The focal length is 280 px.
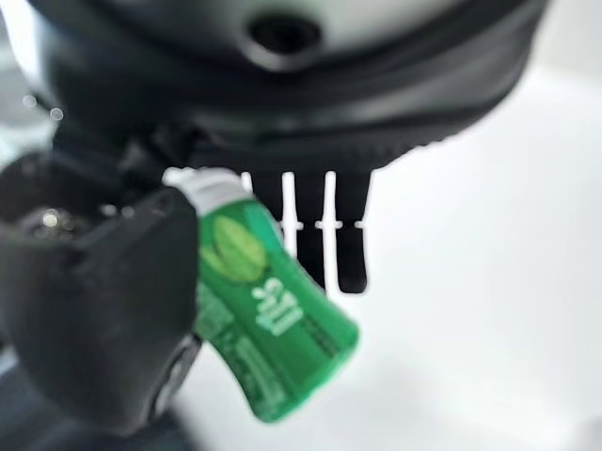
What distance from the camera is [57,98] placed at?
6.0 cm

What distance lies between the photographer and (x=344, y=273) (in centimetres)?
12.1

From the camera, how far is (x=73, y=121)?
63 millimetres

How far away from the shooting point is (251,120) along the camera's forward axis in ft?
0.20

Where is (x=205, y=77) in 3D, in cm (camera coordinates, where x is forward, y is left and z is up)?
(5.5, 1.8, 3.0)

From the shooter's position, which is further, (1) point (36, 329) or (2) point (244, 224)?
(2) point (244, 224)

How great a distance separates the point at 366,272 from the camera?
122 mm

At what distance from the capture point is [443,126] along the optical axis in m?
0.07

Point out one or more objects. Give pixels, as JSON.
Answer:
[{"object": "green bottle", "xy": [268, 329]}]

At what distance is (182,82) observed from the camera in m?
0.06

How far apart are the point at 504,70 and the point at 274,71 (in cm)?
6.2

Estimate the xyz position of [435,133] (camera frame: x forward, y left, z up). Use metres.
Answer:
(0.070, -0.033, 0.025)

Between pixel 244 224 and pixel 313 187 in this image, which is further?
pixel 313 187

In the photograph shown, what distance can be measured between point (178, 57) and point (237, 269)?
48 millimetres

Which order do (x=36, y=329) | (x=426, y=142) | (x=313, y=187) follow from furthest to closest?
(x=313, y=187) → (x=426, y=142) → (x=36, y=329)

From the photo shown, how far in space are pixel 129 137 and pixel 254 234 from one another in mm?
36

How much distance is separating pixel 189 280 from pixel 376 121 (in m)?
0.05

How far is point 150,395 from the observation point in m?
0.07
